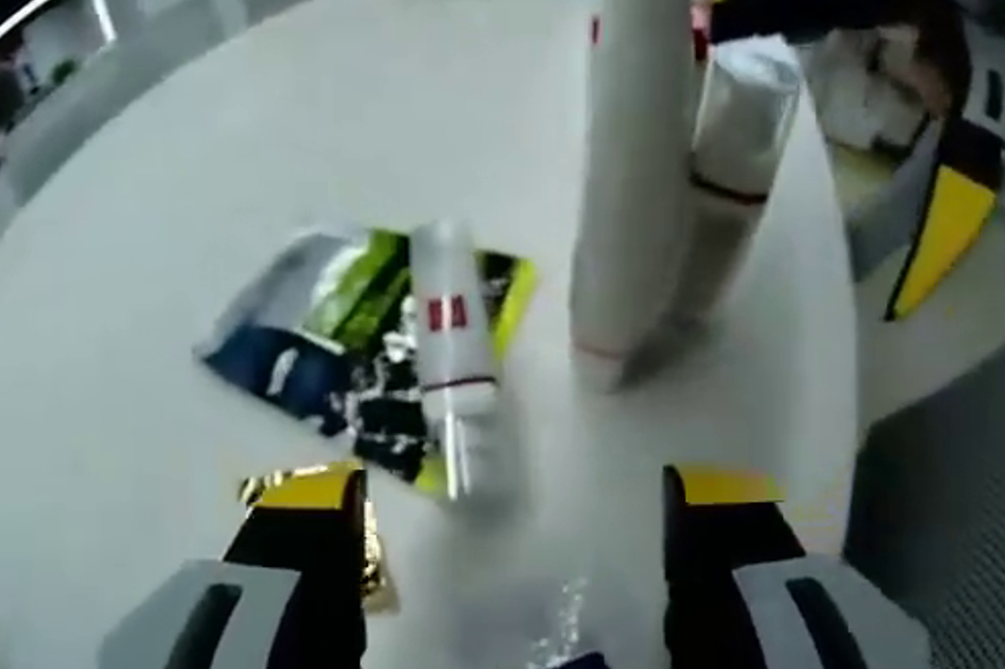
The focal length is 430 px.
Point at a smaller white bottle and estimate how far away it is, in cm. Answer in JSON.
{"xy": [753, 86], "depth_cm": 9.9}
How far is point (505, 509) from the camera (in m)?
0.14
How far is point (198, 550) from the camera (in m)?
0.13
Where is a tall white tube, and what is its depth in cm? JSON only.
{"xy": [645, 80], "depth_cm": 6.7}
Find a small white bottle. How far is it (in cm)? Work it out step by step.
Position in the image: (454, 344)
Endpoints: (417, 364), (492, 356)
Size in the image = sqrt((492 - 417)**2 + (364 - 356)**2) = 75 px
Physical size ~ 2.7 cm
Depth = focal length * physical size / size in the image = 430 * 2.7 / 75 = 15.5 cm
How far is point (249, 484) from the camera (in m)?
0.15
